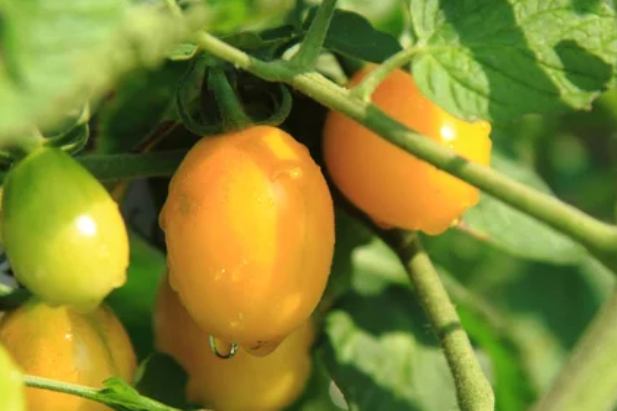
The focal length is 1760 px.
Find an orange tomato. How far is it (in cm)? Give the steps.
Position in the image: (396, 167)
Opposite edges: (328, 116), (475, 202)
Span in the image = sqrt((475 - 328)^2 + (202 - 116)^2) = 170 px
Real span ≈ 3.9 cm
Depth = focal length * real span / span in the image = 1760 * 3.9 / 170 = 40.4 cm
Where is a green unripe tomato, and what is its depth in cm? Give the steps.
Position in the image: (63, 231)
Opposite edges: (28, 155), (95, 307)
Span in the image = sqrt((95 - 28)^2 + (307 - 155)^2) = 166 px
Real span ≈ 3.3 cm
Depth = focal length * real span / span in the image = 1760 * 3.3 / 166 = 35.0 cm
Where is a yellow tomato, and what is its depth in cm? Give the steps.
Position in the image: (249, 234)
Opposite edges: (249, 129), (252, 351)
Span in the image = sqrt((252 - 249)^2 + (351 - 129)^2) = 222 px
Real span ≈ 4.7 cm
Depth = focal length * real span / span in the image = 1760 * 4.7 / 222 = 37.3 cm
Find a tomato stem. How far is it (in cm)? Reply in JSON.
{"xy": [452, 350], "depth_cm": 40.5}
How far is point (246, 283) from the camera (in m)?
0.37
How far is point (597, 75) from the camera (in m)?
0.38
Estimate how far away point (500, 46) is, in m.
0.38
